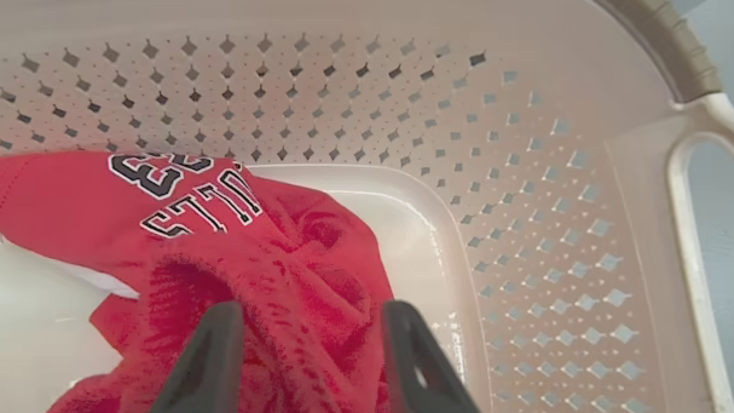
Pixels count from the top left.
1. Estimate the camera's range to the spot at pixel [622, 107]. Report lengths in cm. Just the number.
16.4
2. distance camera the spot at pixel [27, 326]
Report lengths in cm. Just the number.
21.6
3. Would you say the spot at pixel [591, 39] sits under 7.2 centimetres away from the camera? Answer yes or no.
No
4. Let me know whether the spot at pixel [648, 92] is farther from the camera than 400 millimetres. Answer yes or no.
No
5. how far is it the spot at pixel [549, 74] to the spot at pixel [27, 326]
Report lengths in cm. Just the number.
20.7
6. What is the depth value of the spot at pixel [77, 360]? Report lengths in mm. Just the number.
220
